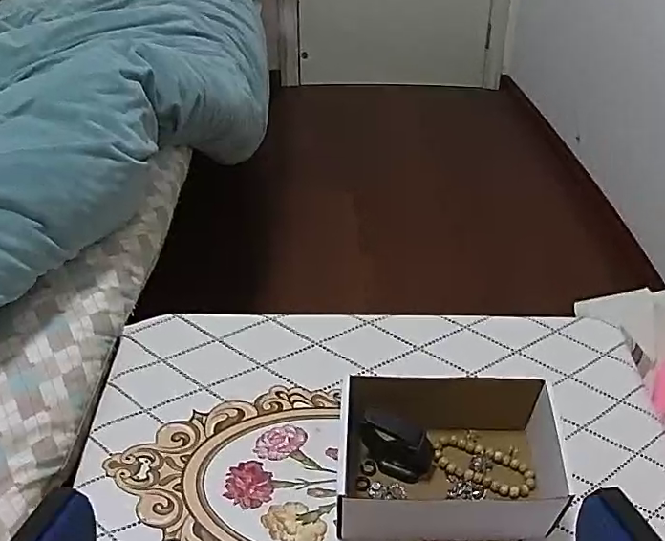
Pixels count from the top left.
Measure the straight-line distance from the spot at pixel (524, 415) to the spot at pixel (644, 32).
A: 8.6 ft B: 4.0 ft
B: 4.0 ft
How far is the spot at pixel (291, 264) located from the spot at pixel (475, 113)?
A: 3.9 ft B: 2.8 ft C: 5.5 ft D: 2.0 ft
A: 3.9 ft
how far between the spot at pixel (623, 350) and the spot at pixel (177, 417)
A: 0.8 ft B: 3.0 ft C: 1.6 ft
C: 1.6 ft
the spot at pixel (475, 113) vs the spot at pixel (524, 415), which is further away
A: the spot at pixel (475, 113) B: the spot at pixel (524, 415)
A: the spot at pixel (475, 113)
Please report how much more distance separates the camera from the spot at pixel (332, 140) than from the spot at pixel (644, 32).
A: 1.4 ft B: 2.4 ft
B: 2.4 ft
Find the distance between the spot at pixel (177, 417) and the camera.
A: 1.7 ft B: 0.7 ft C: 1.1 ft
A: 1.7 ft
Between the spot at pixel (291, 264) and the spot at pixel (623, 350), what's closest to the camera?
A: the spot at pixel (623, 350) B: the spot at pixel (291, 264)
A: the spot at pixel (623, 350)
